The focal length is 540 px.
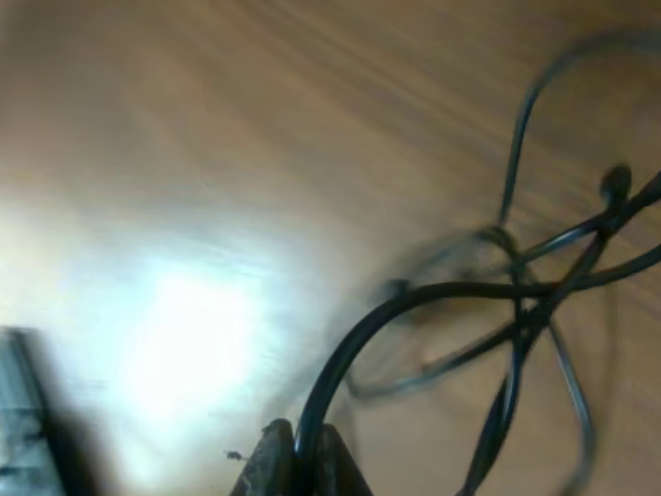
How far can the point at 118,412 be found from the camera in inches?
14.18

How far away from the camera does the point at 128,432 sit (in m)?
0.35

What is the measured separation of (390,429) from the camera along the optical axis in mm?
247

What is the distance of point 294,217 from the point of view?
0.985 feet

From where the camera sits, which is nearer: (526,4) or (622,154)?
(622,154)

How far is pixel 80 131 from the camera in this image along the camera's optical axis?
1.478 feet

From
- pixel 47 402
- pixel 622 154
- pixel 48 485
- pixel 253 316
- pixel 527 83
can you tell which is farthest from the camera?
pixel 47 402

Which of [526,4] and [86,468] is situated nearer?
[526,4]

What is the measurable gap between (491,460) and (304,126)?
7.72 inches

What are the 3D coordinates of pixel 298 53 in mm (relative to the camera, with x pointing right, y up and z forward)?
(-19, 116, 319)

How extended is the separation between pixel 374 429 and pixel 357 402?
14 mm

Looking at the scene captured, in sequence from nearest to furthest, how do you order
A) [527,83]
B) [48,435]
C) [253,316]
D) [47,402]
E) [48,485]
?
[527,83], [253,316], [48,485], [48,435], [47,402]

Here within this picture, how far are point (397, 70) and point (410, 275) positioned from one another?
0.350 ft

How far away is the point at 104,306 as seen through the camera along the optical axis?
0.39 meters

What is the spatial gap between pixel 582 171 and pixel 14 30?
60.5cm

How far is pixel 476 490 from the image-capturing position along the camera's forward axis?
0.22 meters

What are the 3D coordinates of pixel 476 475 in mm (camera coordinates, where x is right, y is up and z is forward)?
(60, -94, 222)

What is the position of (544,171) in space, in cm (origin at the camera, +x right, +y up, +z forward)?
(8.9, 3.2, 22.8)

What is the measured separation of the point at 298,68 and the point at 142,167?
5.80 inches

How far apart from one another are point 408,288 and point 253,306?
0.10 m

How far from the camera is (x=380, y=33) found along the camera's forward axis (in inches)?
11.30

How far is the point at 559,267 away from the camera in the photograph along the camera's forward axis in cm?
21.8

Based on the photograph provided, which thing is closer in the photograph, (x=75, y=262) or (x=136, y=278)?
(x=136, y=278)
